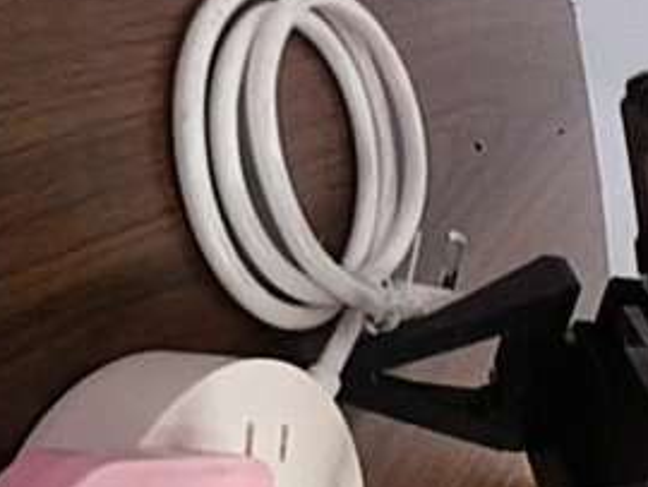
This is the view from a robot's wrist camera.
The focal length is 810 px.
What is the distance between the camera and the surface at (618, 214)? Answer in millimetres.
668 millimetres.

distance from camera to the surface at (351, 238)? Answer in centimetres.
24.7 centimetres.

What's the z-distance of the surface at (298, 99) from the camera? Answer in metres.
0.235 metres.

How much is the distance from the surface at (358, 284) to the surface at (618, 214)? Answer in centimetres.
50.8 centimetres.

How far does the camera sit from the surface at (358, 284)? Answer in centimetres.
22.4 centimetres.

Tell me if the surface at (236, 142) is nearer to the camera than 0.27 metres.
Yes.

